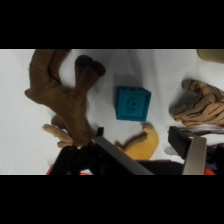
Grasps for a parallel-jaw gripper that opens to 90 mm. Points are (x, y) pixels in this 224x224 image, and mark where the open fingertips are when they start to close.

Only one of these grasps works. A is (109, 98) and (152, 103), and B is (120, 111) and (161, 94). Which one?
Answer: A

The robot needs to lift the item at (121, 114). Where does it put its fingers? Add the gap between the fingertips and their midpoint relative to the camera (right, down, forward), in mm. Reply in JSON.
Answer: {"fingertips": [[109, 99], [151, 105]], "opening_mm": 87, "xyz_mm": [37, -22, 247]}

